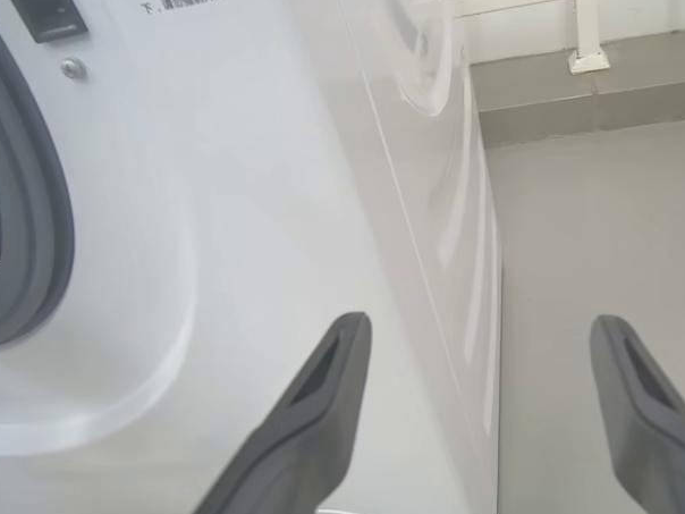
Not the pixel distance, the real one: how far is the surface at (305, 513) from the surface at (210, 439) in mm? Roughly 297 millimeters.
nearer the camera? the surface at (362, 190) or the surface at (681, 330) The surface at (362, 190).
camera to the surface at (679, 19) distance pls
Give it in mm. Roughly 931 millimeters.
